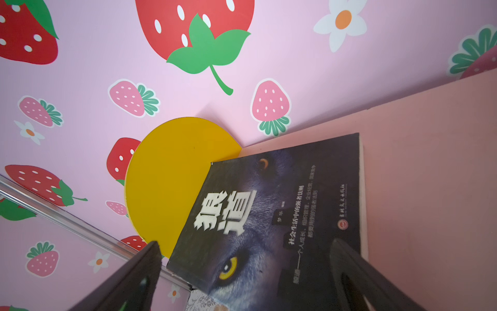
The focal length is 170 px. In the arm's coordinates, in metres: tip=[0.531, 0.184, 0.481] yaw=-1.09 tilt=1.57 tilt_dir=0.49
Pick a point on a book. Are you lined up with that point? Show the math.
Book: at (278, 201)
Going straight down, the gripper lands at: (289, 289)
Gap right in the image ≈ 0.010 m (measured in the arm's xy plane; from this camera angle, the point appears left of the landing spot)
Gap up in the image ≈ 0.062 m
Image right, in the arm's axes = (cos(yaw), sin(yaw)) = (cos(-1.09), sin(-1.09)) = (0.462, -0.887)
Image up, in the arm's axes = (-sin(yaw), cos(yaw)) = (0.887, 0.462)
Move = gap right × image right + gap up × image up = 0.010 × (0.462, -0.887) + 0.062 × (0.887, 0.462) = (0.060, 0.020) m
New position = tip + move = (0.531, 0.184) + (0.060, 0.020) = (0.591, 0.204) m
Distance to move = √(0.060² + 0.020²) = 0.063 m
Lined up (within 0.02 m)? 0.063 ≥ 0.02, so no
